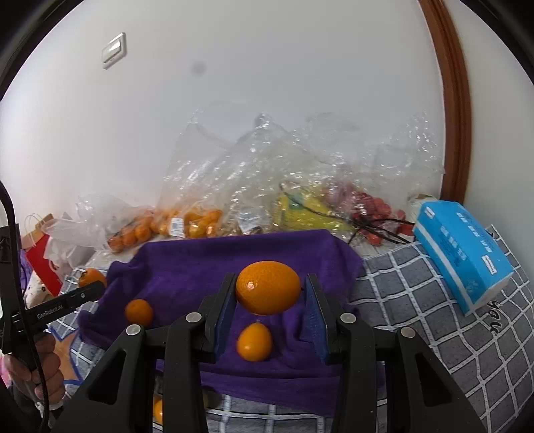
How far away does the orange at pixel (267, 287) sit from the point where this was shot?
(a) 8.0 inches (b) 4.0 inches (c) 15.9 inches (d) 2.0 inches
(b) 4.0 inches
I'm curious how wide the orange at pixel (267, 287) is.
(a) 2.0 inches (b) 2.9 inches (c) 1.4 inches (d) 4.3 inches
(c) 1.4 inches
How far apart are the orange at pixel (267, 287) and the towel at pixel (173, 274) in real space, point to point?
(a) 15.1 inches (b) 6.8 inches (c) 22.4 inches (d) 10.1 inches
(d) 10.1 inches
